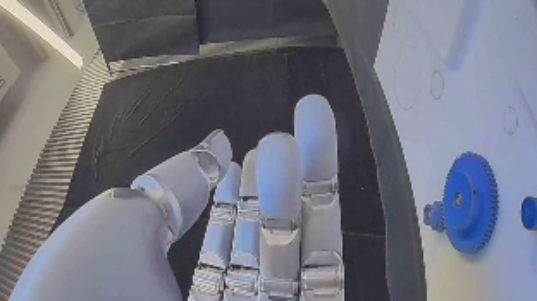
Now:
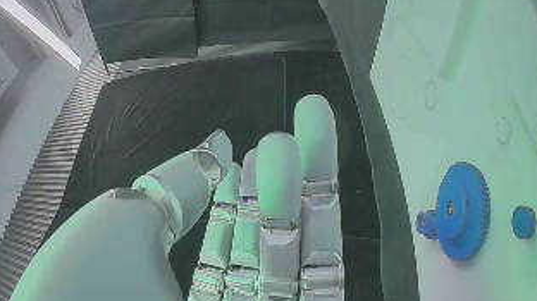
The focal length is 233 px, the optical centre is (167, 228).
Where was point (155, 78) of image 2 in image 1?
[158, 76]
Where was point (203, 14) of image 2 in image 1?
[205, 12]
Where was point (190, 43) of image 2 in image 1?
[192, 41]
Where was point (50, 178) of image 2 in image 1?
[54, 177]
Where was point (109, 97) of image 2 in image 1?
[111, 95]
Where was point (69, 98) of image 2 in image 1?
[71, 98]
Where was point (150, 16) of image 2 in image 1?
[152, 14]
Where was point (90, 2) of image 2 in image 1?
[91, 1]
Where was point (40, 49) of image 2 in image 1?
[42, 49]
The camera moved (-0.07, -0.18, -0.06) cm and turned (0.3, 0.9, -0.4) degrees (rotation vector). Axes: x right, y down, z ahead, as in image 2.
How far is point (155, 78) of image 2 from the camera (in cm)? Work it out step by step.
Match in image 1: (158, 76)
Lens distortion: too large to triangulate
Depth ≈ 125.7 cm
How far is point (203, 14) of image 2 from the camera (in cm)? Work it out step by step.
Match in image 1: (205, 12)
Lens distortion: too large to triangulate
Depth ≈ 102.7 cm
